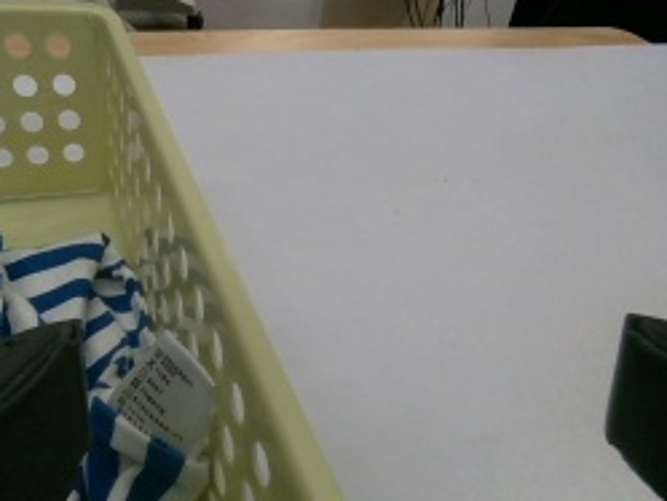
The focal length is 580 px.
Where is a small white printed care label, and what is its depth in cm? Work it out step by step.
Position in the image: (167, 392)
Opposite edges: (136, 365), (207, 427)
Size in pixels = sqrt((207 - 136)^2 + (427 - 365)^2) = 94 px
Actual size ≈ 2.4 cm
Depth = focal length * actual size / size in pixels = 580 * 2.4 / 94 = 14.8 cm
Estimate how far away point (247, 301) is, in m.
0.12
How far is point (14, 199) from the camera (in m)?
0.26
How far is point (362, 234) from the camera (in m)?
0.28
